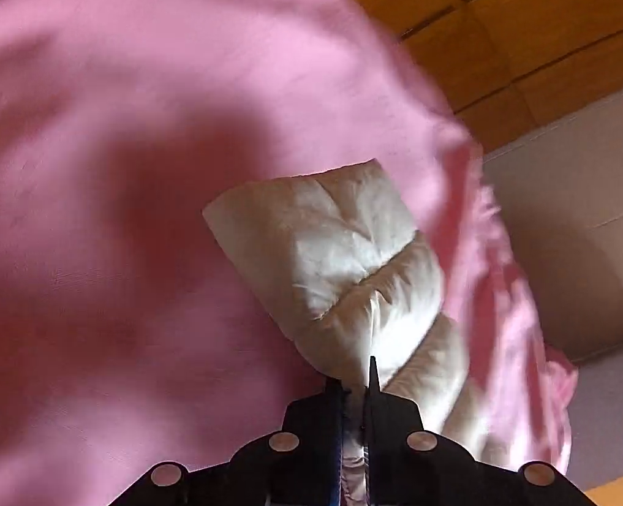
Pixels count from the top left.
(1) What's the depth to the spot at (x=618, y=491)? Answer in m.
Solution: 0.64 m
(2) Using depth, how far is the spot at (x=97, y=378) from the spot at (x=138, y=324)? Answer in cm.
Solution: 2 cm
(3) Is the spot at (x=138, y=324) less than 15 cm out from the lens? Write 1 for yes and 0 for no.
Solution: 1
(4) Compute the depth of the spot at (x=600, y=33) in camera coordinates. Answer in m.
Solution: 0.68 m
